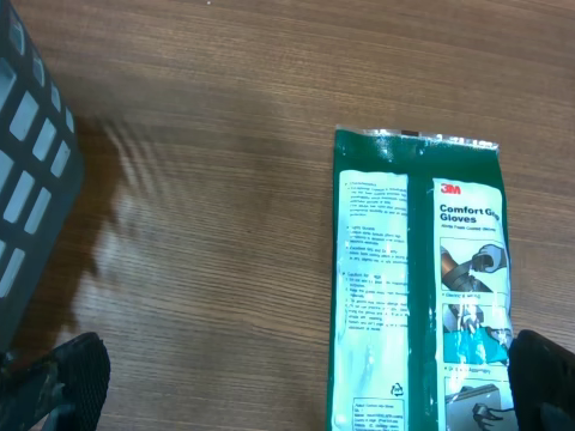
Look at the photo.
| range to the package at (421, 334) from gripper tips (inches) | 7.2 |
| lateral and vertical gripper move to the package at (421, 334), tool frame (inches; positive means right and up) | [2.9, -4.4] |
